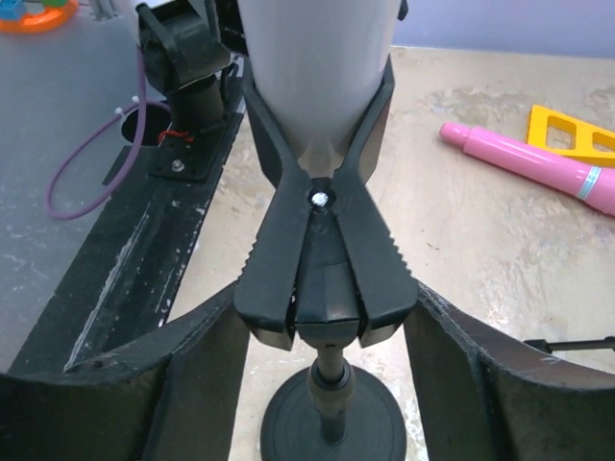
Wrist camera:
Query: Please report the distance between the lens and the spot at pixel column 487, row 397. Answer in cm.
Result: 6.7 cm
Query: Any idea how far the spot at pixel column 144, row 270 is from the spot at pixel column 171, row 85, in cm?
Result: 19.4 cm
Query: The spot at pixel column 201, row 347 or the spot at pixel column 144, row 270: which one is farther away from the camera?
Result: the spot at pixel column 144, row 270
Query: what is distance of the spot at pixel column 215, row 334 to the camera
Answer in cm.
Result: 10.2 cm
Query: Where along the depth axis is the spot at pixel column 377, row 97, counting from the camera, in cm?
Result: 13.1 cm
